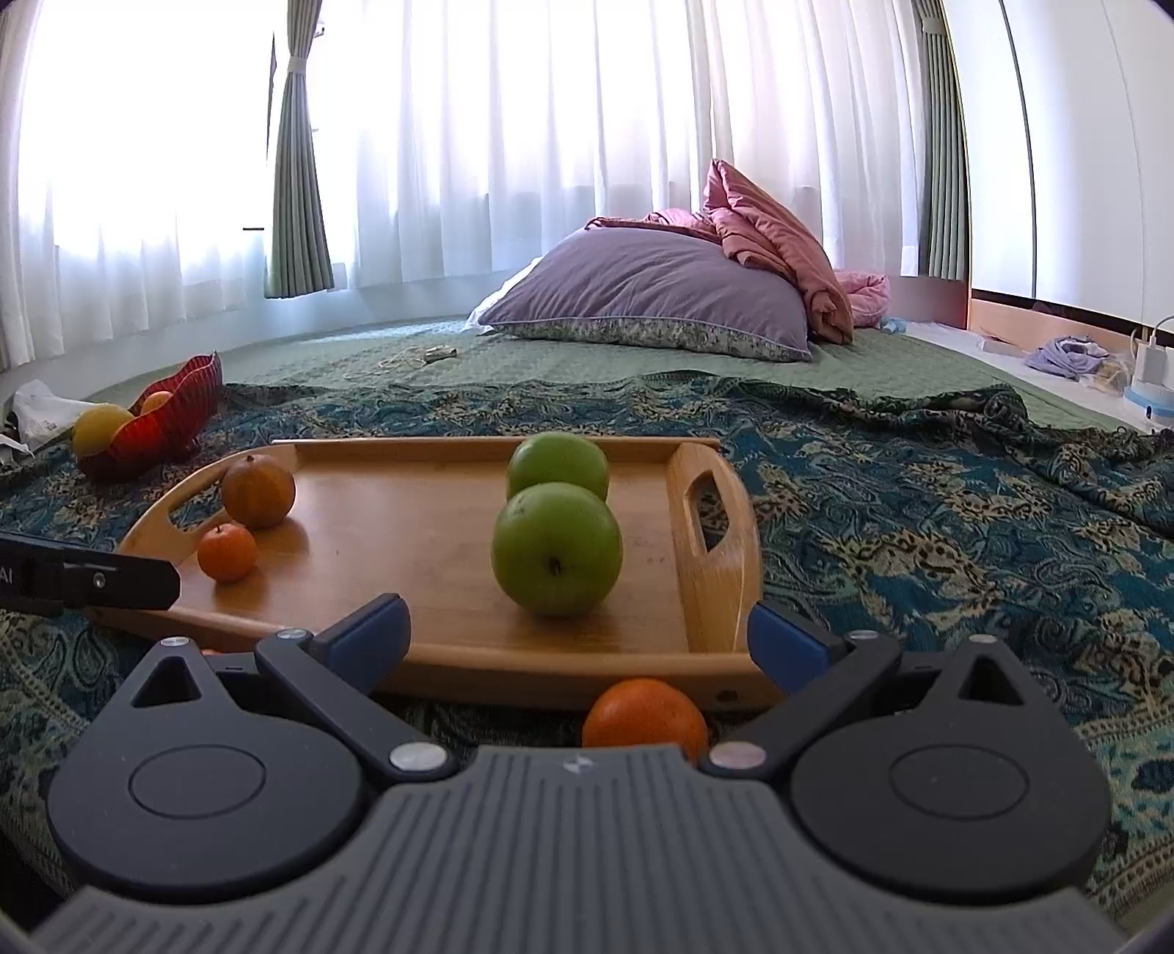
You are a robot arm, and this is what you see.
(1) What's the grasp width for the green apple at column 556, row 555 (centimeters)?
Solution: Best guess: 5.3 centimeters.
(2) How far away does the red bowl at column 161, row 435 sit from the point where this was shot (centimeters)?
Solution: The red bowl at column 161, row 435 sits about 42.6 centimeters away.
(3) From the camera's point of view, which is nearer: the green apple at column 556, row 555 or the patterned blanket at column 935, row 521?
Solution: The green apple is the nearer one.
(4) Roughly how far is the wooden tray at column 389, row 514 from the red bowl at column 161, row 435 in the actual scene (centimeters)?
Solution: It's about 31.5 centimeters.
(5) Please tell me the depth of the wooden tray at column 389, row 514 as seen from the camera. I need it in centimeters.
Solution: 33.3 centimeters from the camera.
